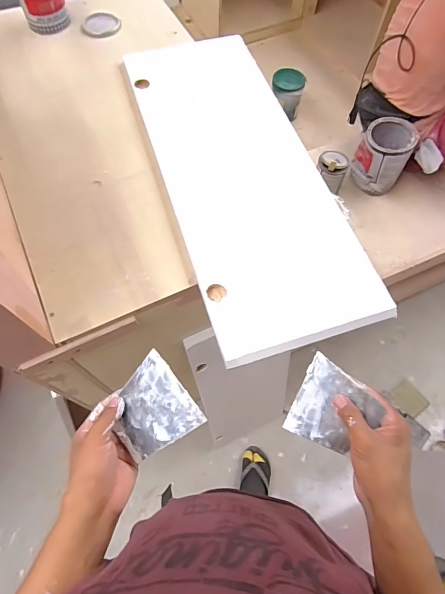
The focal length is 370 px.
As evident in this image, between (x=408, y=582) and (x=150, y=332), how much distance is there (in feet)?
1.854

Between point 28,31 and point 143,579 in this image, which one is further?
point 28,31

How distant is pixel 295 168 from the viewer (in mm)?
725

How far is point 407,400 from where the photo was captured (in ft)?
5.032

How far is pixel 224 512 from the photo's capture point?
363 mm

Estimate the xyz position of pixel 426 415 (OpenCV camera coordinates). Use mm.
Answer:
(830, 484, 1504)

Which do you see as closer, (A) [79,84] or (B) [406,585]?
(B) [406,585]

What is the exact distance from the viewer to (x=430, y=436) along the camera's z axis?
1433 millimetres

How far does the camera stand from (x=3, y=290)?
456 millimetres

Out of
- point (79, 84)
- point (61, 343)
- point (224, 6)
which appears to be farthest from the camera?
point (224, 6)

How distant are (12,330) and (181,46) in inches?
30.07

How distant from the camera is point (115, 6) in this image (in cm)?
94.6

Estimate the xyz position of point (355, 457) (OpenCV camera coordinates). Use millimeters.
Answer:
(143, 172, 398)

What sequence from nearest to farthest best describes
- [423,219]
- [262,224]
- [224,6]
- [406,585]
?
[406,585]
[262,224]
[423,219]
[224,6]

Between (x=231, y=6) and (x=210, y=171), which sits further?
(x=231, y=6)

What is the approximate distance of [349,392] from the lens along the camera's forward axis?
1.457 feet

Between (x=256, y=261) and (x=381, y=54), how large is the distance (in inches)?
41.49

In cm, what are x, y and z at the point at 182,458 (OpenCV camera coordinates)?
(-14.7, 59.3, 135.5)

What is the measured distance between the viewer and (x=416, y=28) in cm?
104.9

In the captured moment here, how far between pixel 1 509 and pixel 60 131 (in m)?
1.310

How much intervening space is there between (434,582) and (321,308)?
0.360 metres

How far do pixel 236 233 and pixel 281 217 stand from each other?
0.094m

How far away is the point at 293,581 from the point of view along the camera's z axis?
272 mm
